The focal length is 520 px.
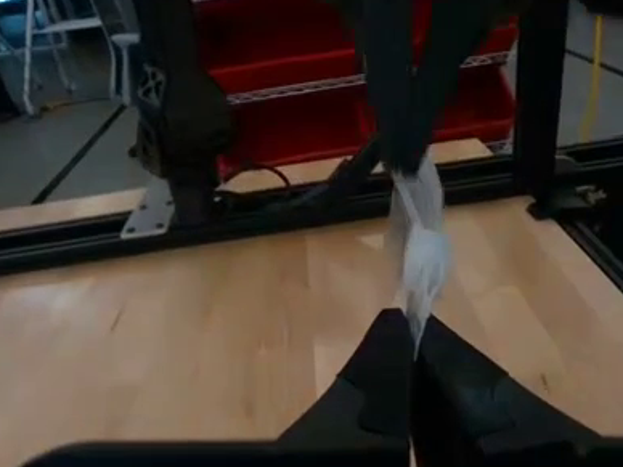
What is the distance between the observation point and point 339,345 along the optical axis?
394 millimetres

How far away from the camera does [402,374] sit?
0.240 feet

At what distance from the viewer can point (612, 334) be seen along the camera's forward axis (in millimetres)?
353

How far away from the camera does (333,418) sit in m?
0.062

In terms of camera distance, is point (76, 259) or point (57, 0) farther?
point (57, 0)

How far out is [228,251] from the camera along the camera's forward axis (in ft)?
1.775

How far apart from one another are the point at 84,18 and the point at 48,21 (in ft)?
0.849

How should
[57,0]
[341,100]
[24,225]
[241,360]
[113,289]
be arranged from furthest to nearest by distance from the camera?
[57,0] → [341,100] → [24,225] → [113,289] → [241,360]

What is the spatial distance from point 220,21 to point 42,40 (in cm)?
334.6

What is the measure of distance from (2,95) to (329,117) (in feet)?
11.180

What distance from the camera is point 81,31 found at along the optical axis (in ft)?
14.680

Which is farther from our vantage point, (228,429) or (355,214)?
(355,214)

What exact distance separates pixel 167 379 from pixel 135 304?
0.116 meters

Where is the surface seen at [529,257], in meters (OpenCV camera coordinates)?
(0.196, 0.022, 0.450)

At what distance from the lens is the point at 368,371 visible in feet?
0.245

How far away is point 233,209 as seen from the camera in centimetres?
58.0

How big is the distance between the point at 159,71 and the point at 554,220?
0.396 metres

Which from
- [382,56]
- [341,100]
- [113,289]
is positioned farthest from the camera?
[341,100]

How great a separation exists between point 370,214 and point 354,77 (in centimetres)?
131.1

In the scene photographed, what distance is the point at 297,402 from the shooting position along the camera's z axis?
352 mm

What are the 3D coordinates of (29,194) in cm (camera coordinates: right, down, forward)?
(-145.8, -19.9, 283.6)

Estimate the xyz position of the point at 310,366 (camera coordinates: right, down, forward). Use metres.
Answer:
(0.000, 0.097, 0.379)
